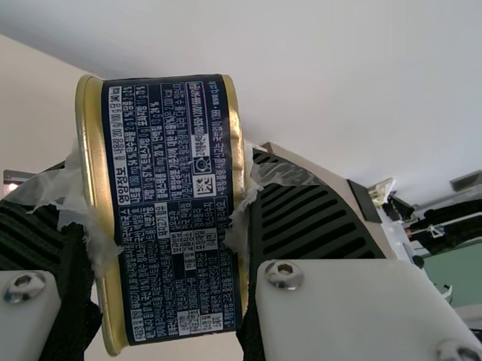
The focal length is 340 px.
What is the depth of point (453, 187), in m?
1.865
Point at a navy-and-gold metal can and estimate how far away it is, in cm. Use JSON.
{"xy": [162, 140], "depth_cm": 9.9}
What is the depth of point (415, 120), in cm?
106.3
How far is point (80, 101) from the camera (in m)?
0.098
